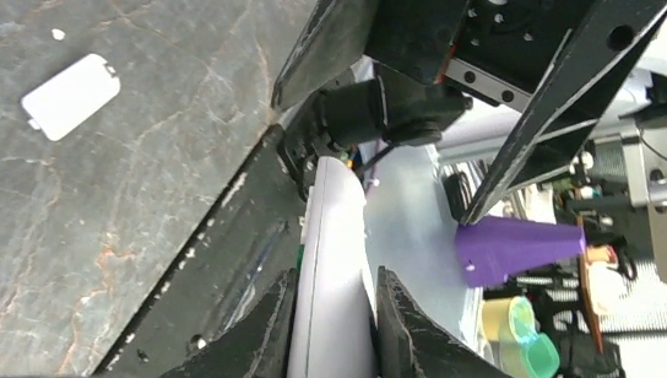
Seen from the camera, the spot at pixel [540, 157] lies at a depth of 22.2 centimetres.
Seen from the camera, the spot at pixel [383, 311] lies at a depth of 10.8 centimetres.
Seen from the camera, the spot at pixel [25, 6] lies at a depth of 29.6 centimetres.
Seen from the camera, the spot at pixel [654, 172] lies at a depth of 90.3 centimetres.
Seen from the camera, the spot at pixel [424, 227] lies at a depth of 79.5 centimetres.
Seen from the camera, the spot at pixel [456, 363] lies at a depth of 7.7 centimetres.
